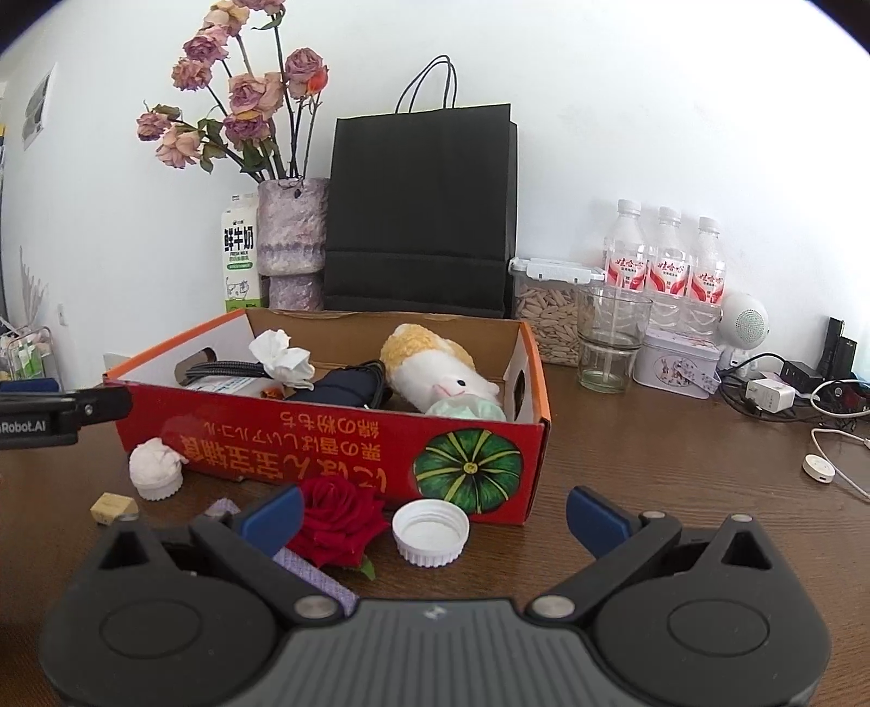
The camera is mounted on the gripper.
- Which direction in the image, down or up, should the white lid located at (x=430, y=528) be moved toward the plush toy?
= up
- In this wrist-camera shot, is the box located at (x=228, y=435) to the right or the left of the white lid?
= left
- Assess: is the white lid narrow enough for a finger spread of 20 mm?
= No.
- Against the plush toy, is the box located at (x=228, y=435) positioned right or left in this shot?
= left
